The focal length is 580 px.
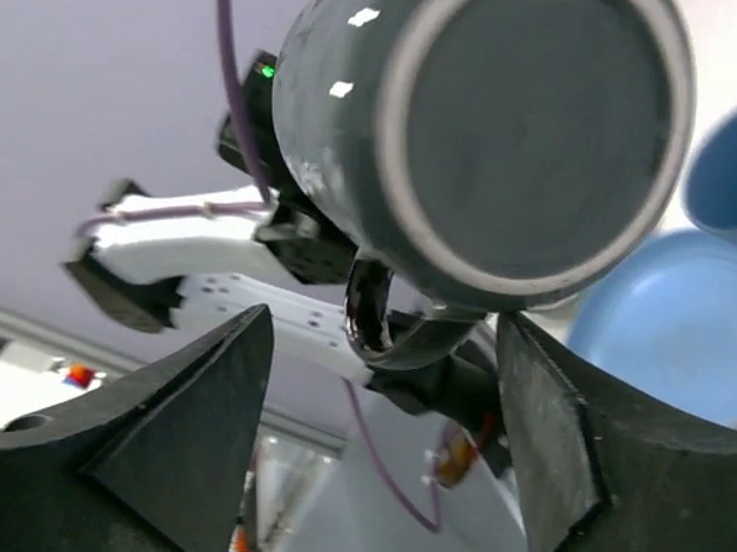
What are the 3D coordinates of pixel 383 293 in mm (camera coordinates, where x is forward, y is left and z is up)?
(192, -5, -6)

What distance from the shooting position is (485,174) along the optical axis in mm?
112

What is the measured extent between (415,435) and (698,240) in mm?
439

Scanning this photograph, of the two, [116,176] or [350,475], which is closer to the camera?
[116,176]

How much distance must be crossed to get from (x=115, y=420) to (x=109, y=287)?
448 millimetres

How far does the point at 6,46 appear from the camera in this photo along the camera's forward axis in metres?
0.700

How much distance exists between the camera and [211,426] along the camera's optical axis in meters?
0.104

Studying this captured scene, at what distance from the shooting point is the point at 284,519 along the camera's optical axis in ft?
3.447

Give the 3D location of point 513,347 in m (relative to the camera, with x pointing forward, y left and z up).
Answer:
(0.121, -0.031, -0.015)

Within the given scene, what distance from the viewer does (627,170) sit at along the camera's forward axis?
4.69 inches

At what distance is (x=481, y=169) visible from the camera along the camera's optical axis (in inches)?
4.39

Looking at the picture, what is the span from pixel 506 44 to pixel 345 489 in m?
0.851

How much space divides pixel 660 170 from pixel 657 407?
6.2 centimetres

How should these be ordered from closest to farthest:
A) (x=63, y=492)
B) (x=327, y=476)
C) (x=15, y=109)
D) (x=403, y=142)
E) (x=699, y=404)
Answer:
1. (x=63, y=492)
2. (x=403, y=142)
3. (x=699, y=404)
4. (x=15, y=109)
5. (x=327, y=476)

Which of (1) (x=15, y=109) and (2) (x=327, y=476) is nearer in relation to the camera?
(1) (x=15, y=109)

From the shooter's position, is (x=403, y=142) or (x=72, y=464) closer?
(x=72, y=464)

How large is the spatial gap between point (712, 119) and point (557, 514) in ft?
1.755

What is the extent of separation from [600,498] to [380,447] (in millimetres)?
792

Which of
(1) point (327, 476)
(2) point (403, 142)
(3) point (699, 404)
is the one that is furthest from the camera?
(1) point (327, 476)

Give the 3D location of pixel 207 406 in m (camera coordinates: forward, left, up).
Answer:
(0.102, 0.027, -0.022)

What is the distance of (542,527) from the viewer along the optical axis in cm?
9.6

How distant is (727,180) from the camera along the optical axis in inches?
12.67

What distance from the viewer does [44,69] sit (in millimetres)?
715
